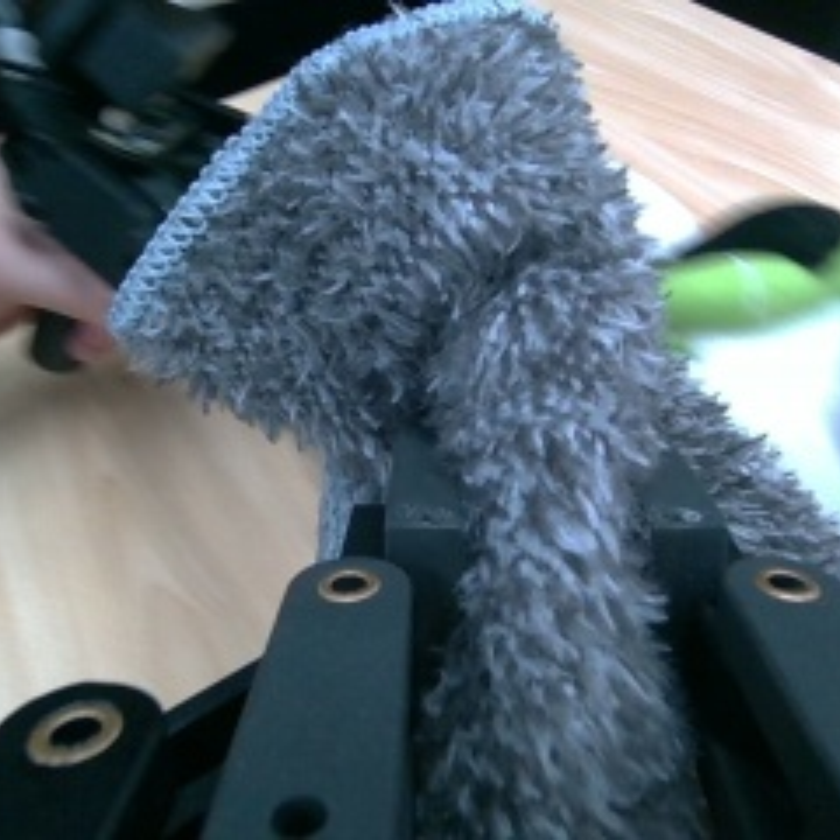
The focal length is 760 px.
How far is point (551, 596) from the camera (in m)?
0.075
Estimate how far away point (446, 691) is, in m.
0.078
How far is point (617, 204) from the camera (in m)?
0.095
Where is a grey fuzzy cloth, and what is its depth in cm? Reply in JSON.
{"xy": [393, 278], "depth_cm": 9.5}
